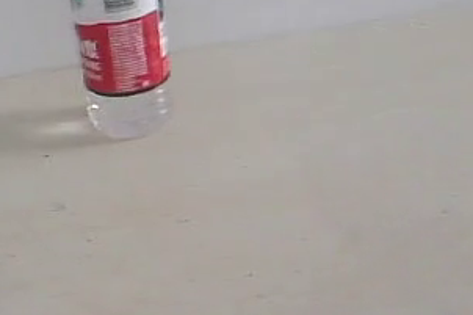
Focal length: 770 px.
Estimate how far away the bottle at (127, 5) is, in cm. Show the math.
Real size ≈ 6.1 cm
Edges: (73, 11), (162, 2)
Size in pixels = √((162 − 73)² + (11 − 2)²) = 89 px
Depth = focal length × real size / size in pixels = 770 × 6.1 / 89 = 52.8 cm
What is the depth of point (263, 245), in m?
0.441
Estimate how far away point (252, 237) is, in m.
0.448
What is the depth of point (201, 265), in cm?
43.3
